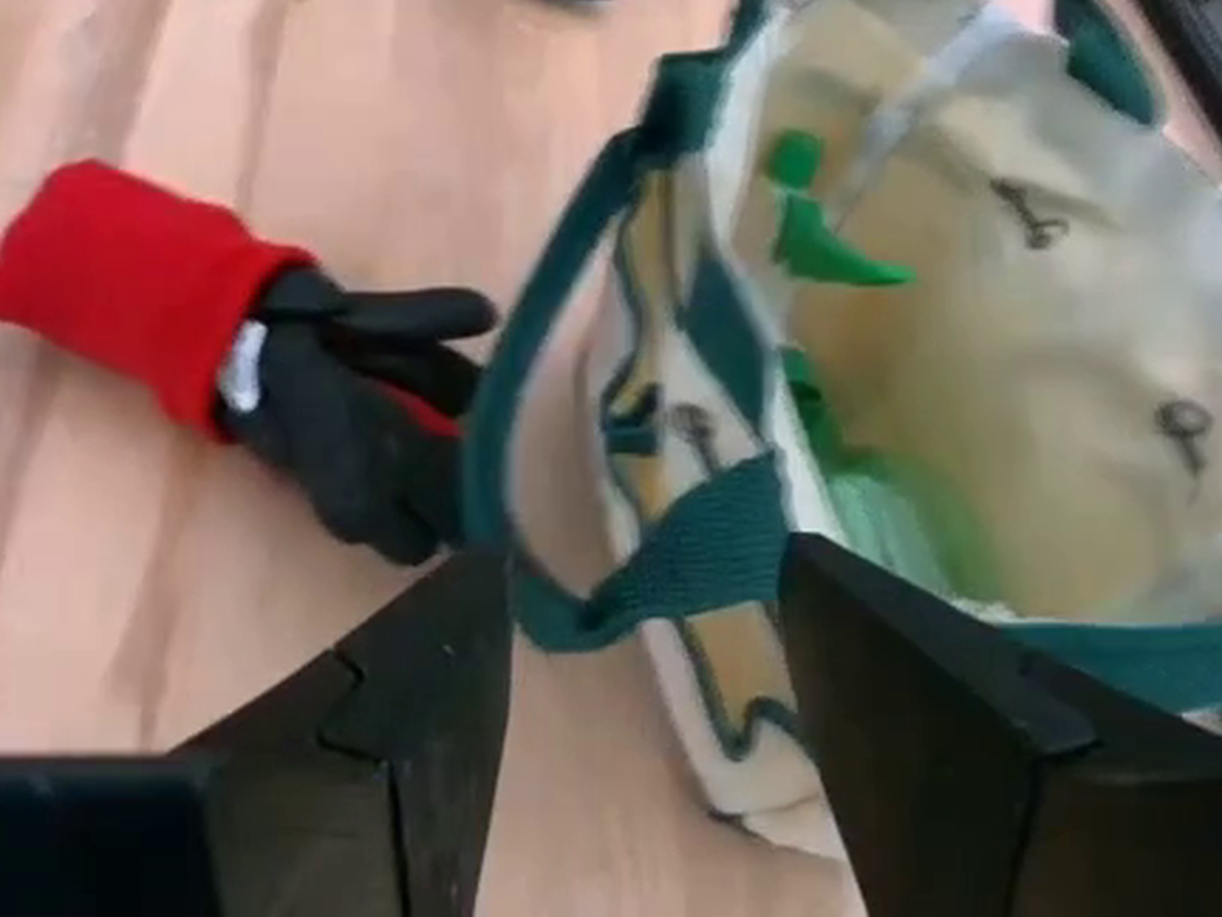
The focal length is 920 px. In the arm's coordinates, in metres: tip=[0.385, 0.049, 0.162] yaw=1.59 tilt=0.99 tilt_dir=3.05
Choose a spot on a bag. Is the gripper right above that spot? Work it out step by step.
Bag: at (960, 352)
Where the gripper would land: (491, 845)
Error right in the image ~ 0.121 m
Error up in the image ~ 0.118 m
Image right, in the arm's axes = (cos(yaw), sin(yaw)) = (cos(1.59), sin(1.59)) = (-0.019, 1.000)
Image up, in the arm's axes = (-sin(yaw), cos(yaw)) = (-1.000, -0.019)
Move = error right * image right + error up * image up = 0.121 * (-0.019, 1.000) + 0.118 * (-1.000, -0.019) = (-0.120, 0.119) m
New position = tip + move = (0.385, 0.049) + (-0.120, 0.119) = (0.265, 0.168) m
Length of the move = sqrt((-0.120)**2 + 0.119**2) = 0.169 m
Lined up (within 0.02 m)? 0.169 >= 0.02, so no
